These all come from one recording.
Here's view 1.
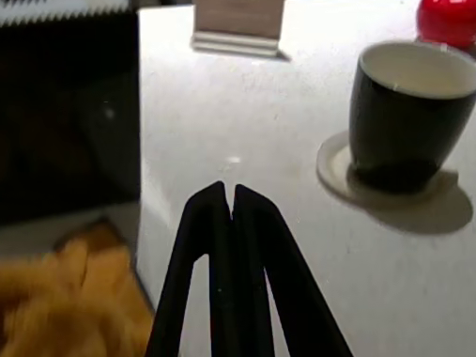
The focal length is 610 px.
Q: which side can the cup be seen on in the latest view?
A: right
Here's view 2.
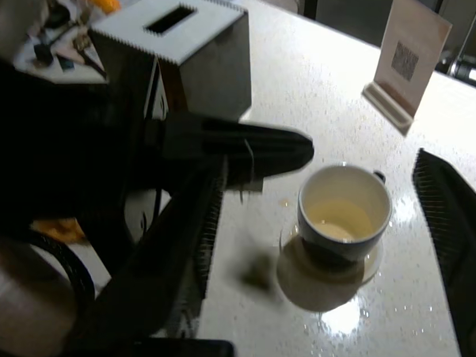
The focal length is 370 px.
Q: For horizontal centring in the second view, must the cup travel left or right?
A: left
